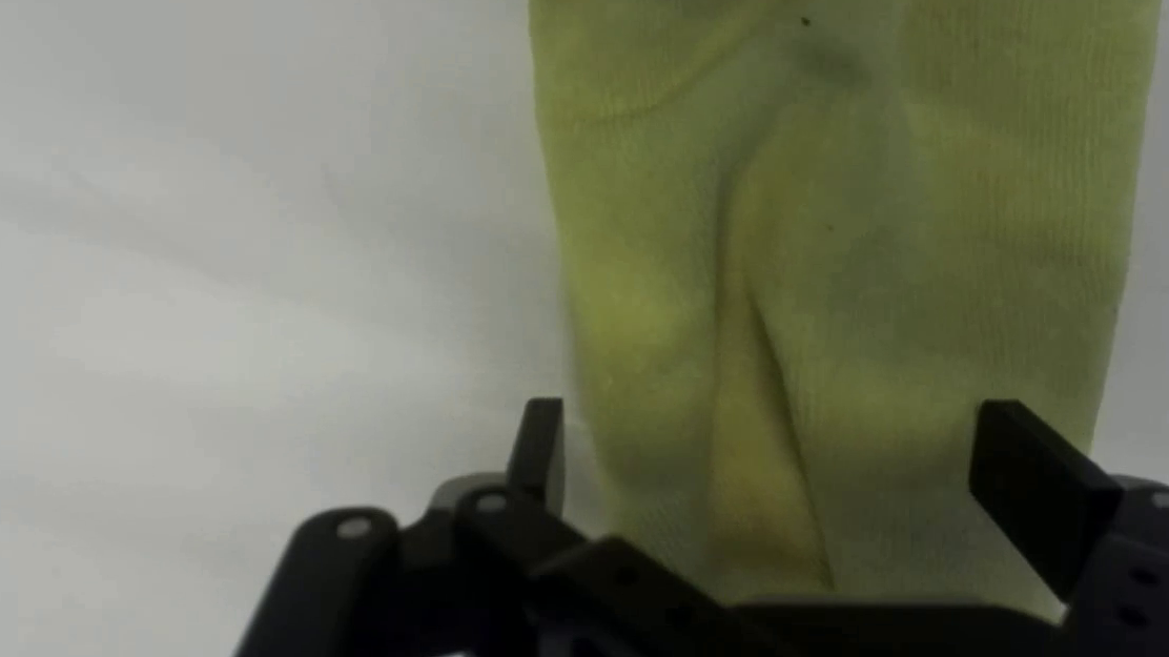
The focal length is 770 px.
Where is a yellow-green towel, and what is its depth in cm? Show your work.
Pixel: (840, 105)
Opposite edges: (565, 271), (1124, 271)
Size in the image = 1124 - 565 = 559 px
Physical size ≈ 12.4 cm
Depth = focal length · physical size / size in the image = 770 · 12.4 / 559 = 17.1 cm
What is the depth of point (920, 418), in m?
0.17
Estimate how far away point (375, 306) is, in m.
0.18
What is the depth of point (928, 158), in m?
0.17
